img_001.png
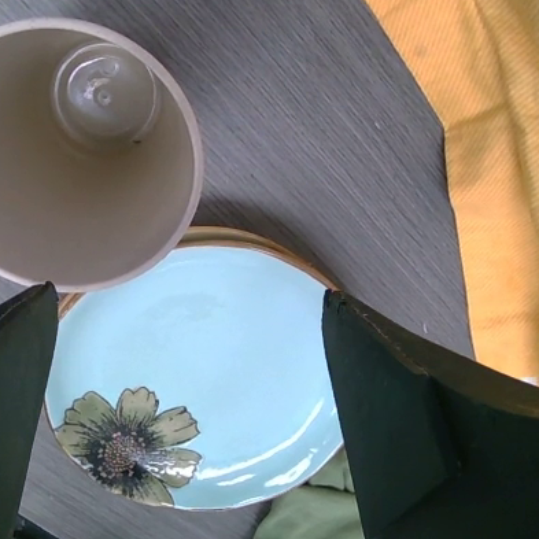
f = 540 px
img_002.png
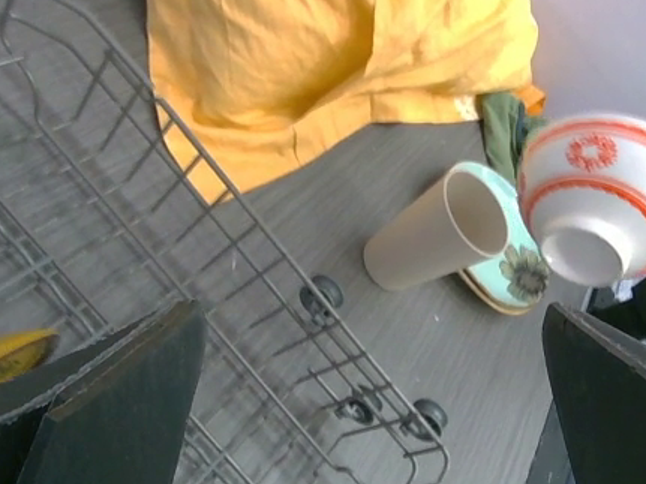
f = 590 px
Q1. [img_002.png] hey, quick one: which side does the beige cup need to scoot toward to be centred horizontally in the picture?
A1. left

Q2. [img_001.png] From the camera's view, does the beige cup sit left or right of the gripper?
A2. left

